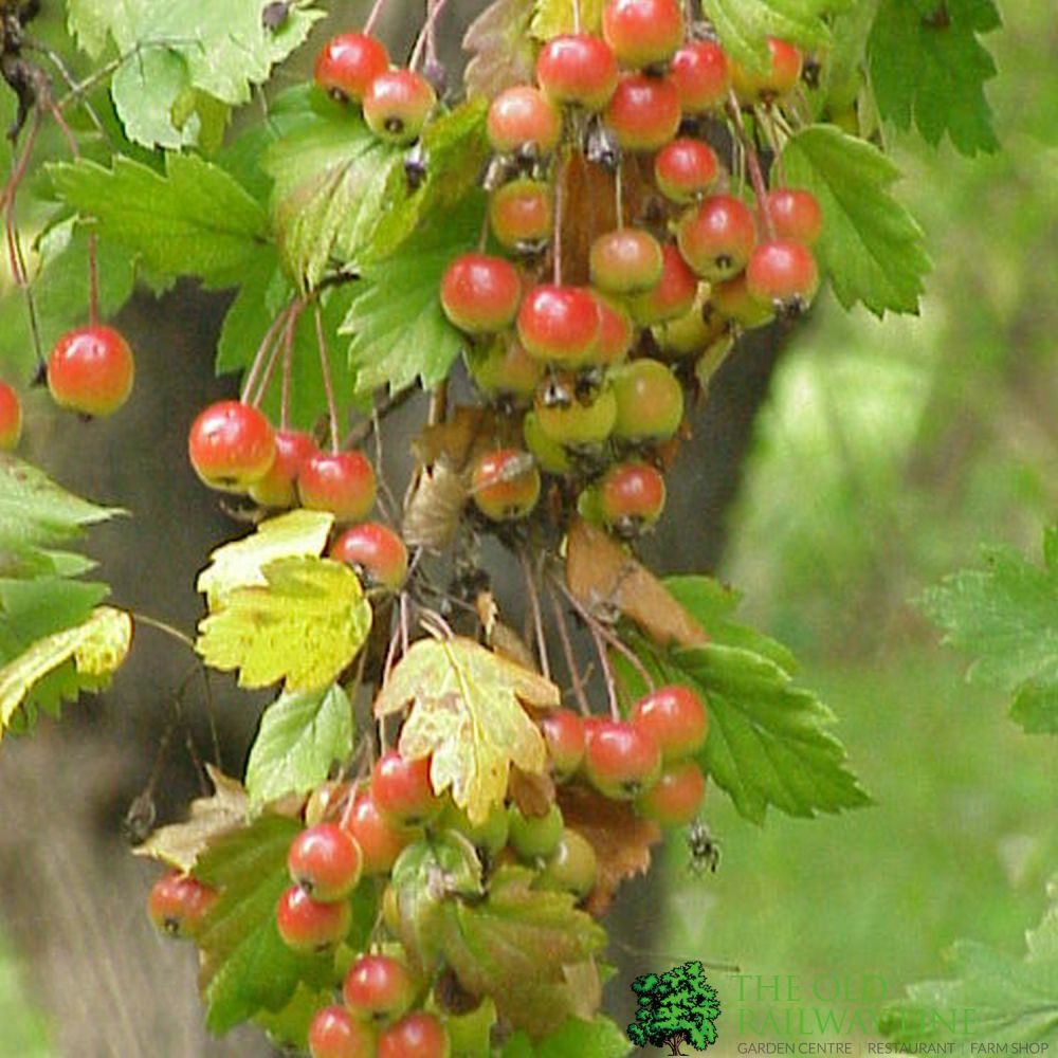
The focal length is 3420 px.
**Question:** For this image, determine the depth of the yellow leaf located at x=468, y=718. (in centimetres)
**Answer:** 53.9

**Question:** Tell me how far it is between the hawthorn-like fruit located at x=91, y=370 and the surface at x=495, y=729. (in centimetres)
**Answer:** 10.1

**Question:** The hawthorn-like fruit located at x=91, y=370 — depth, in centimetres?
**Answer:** 58.5

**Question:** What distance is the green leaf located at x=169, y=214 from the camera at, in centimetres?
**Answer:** 58.0

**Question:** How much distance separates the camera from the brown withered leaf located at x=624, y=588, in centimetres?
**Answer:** 59.1

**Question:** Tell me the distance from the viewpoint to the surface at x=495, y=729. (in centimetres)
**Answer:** 54.2

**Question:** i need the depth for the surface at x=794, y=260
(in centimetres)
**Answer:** 56.8

